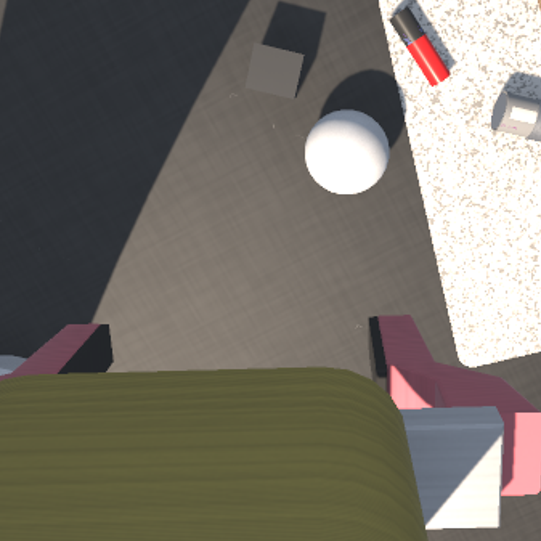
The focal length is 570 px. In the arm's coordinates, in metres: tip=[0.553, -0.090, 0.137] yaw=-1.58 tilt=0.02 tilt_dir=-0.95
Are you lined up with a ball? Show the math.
Ball: at (347, 151)
Going straight down, the gripper lands at: (289, 176)
Error right in the image ≈ 0.038 m
Error up in the image ≈ 0.023 m
Image right, in the arm's axes = (cos(yaw), sin(yaw)) = (cos(-1.58), sin(-1.58)) = (-0.009, -1.000)
Image up, in the arm's axes = (-sin(yaw), cos(yaw)) = (1.000, -0.009)
Move = error right · image right + error up · image up = 0.038 · (-0.009, -1.000) + 0.023 · (1.000, -0.009) = (0.023, -0.038) m
New position = tip + move = (0.553, -0.090) + (0.023, -0.038) = (0.576, -0.128) m
Distance to move = √(0.023² + (-0.038)²) = 0.044 m
Lined up (within 0.02 m)? 0.044 ≥ 0.02, so no
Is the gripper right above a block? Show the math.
Block: at (275, 71)
Going straight down, the gripper lands at: (289, 176)
Error right in the image ≈ -0.003 m
Error up in the image ≈ 0.069 m
Image right, in the arm's axes = (cos(yaw), sin(yaw)) = (cos(-1.58), sin(-1.58)) = (-0.009, -1.000)
Image up, in the arm's axes = (-sin(yaw), cos(yaw)) = (1.000, -0.009)
Move = error right · image right + error up · image up = -0.003 · (-0.009, -1.000) + 0.069 · (1.000, -0.009) = (0.069, 0.002) m
New position = tip + move = (0.553, -0.090) + (0.069, 0.002) = (0.622, -0.088) m
Distance to move = √(0.069² + 0.002²) = 0.069 m
Lined up (within 0.02 m)? 0.069 ≥ 0.02, so no
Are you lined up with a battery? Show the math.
Battery: at (419, 45)
Going straight down, the gripper lands at: (289, 176)
Error right in the image ≈ 0.084 m
Error up in the image ≈ 0.082 m
Image right, in the arm's axes = (cos(yaw), sin(yaw)) = (cos(-1.58), sin(-1.58)) = (-0.009, -1.000)
Image up, in the arm's axes = (-sin(yaw), cos(yaw)) = (1.000, -0.009)
Move = error right · image right + error up · image up = 0.084 · (-0.009, -1.000) + 0.082 · (1.000, -0.009) = (0.081, -0.085) m
New position = tip + move = (0.553, -0.090) + (0.081, -0.085) = (0.634, -0.175) m
Distance to move = √(0.081² + (-0.085)²) = 0.117 m
Lined up (within 0.02 m)? 0.117 ≥ 0.02, so no
